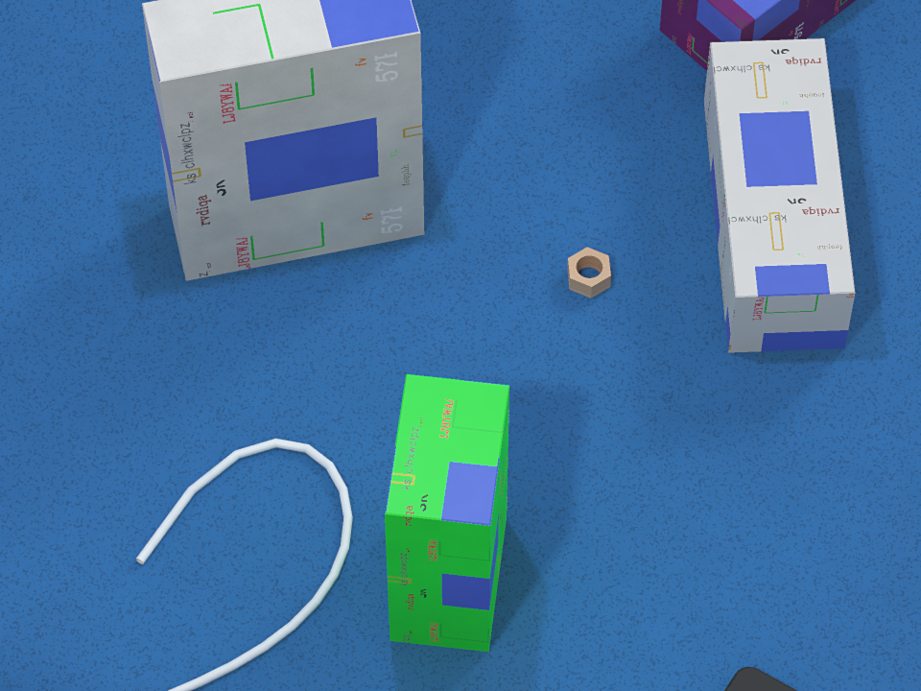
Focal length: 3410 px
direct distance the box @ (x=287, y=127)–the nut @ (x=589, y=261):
0.23 m
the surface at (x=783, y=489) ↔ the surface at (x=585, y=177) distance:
0.26 m
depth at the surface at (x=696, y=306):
2.13 m
